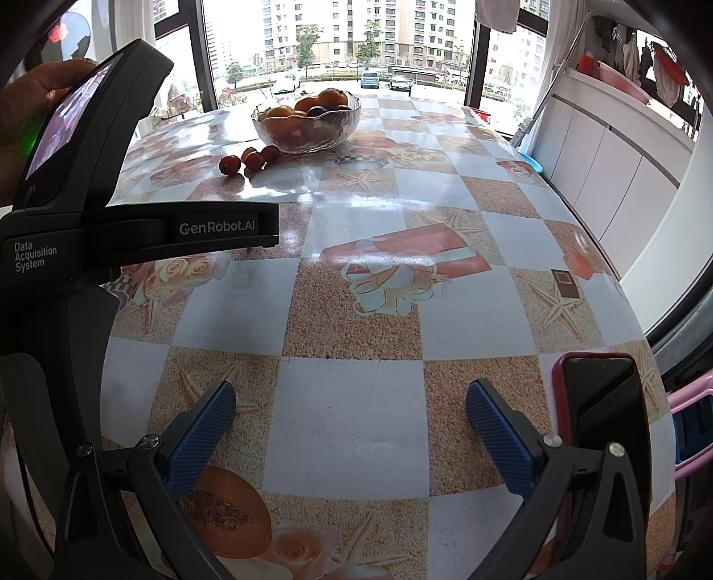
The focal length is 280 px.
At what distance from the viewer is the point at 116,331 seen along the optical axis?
0.132m

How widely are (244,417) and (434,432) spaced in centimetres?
8.2

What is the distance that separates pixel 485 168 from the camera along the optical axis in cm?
24.6

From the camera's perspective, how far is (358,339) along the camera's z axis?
13.0 cm

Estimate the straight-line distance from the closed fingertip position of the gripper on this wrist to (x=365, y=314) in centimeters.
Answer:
3.4

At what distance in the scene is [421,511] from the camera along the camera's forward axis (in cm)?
8.3

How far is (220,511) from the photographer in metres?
0.080

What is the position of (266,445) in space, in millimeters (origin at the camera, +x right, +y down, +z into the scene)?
(-35, 58, 100)

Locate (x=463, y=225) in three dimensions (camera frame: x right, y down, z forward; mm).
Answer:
(83, -58, 183)

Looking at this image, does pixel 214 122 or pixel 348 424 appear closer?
pixel 348 424

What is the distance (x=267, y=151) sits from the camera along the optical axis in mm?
238

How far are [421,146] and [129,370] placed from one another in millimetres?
344

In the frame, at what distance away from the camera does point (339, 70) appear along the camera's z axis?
2678 millimetres

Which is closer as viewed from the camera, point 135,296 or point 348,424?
point 348,424

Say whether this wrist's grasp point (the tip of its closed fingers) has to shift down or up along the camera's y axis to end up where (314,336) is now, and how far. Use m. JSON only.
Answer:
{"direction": "up", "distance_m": 0.022}

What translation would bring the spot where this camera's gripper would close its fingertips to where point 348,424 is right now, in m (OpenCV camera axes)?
(-0.002, 0.013, -0.023)

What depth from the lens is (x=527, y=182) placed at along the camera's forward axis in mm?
232

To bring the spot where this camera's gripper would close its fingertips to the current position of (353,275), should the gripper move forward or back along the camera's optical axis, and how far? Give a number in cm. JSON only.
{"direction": "forward", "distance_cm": 2.5}

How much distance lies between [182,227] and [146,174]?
346 mm

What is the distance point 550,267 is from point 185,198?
32.2 cm

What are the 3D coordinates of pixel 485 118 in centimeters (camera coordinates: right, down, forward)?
(78.7, -108.1, 117.6)

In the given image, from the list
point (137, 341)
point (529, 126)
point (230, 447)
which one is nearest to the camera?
point (230, 447)

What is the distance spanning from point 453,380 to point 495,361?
1.01 inches

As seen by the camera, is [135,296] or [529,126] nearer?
[135,296]

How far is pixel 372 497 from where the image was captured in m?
0.088

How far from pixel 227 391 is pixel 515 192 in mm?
283

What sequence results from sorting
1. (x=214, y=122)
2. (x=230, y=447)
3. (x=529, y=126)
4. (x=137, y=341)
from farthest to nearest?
(x=529, y=126)
(x=214, y=122)
(x=137, y=341)
(x=230, y=447)
